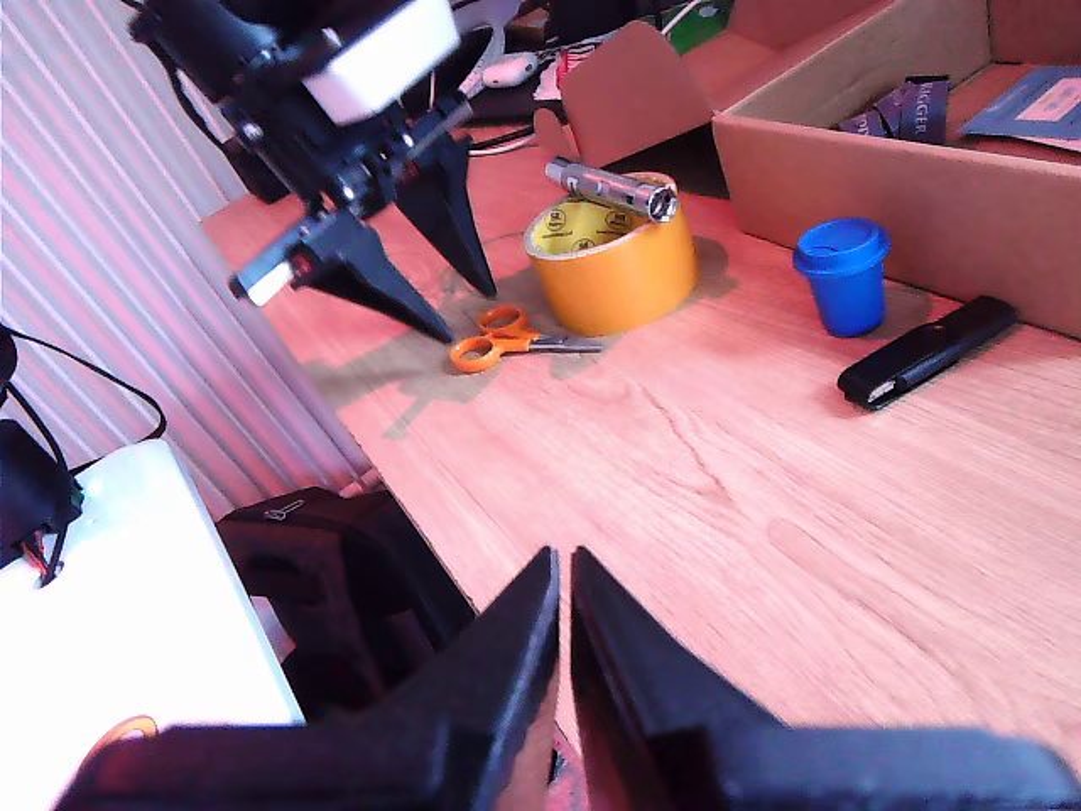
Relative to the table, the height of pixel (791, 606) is 0 cm.
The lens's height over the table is 22 cm.
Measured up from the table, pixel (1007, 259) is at 3 cm.
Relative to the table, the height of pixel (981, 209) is 5 cm.
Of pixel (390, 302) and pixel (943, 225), pixel (943, 225) is lower.
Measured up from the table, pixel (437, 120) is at 12 cm.
